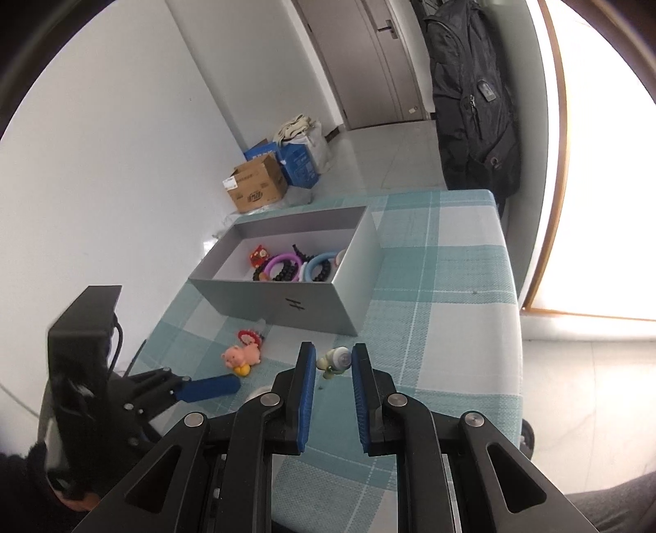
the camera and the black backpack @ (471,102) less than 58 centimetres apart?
yes
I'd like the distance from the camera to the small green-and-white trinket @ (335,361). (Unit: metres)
0.120 metres
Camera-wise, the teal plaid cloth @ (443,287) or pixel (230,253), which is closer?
the teal plaid cloth @ (443,287)
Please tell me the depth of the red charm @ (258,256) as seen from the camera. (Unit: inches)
12.0 inches
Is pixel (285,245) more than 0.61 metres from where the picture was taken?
no
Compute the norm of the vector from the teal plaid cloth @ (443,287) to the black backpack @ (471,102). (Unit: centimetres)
34.2 centimetres
